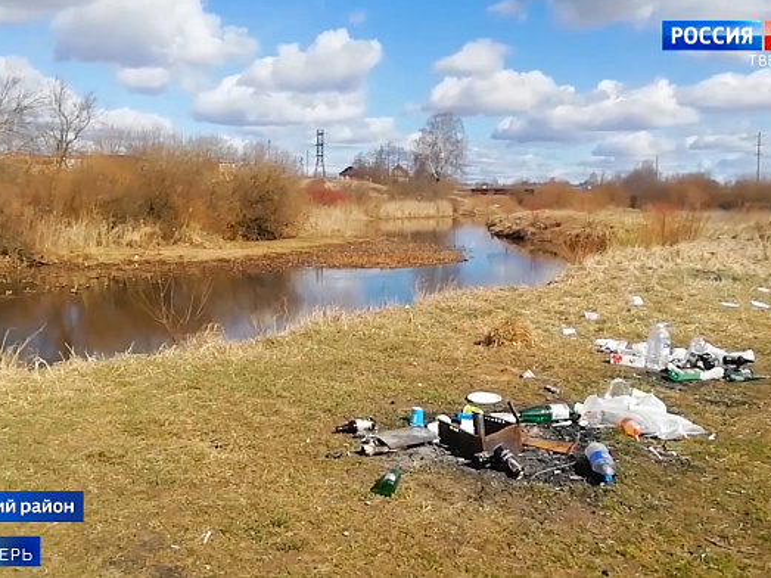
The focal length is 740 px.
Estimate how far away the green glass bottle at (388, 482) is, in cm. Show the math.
Endpoints: (397, 468), (380, 496)
Real size ≈ 15.6 cm
Size in pixels = √((397 - 380)² + (496 - 468)²) = 33 px
Depth = focal length × real size / size in pixels = 740 × 15.6 / 33 = 349.8 cm
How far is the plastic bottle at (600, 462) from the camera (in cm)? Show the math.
Endpoints: (591, 441), (611, 483)
Real size ≈ 23.3 cm
Size in pixels = √((611 - 591)² + (483 - 441)²) = 47 px
Depth = focal length × real size / size in pixels = 740 × 23.3 / 47 = 366.9 cm
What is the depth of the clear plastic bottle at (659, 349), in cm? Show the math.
Endpoints: (660, 322), (657, 370)
Real size ≈ 41.2 cm
Size in pixels = √((660 - 657)² + (370 - 322)²) = 48 px
Depth = focal length × real size / size in pixels = 740 × 41.2 / 48 = 635.2 cm
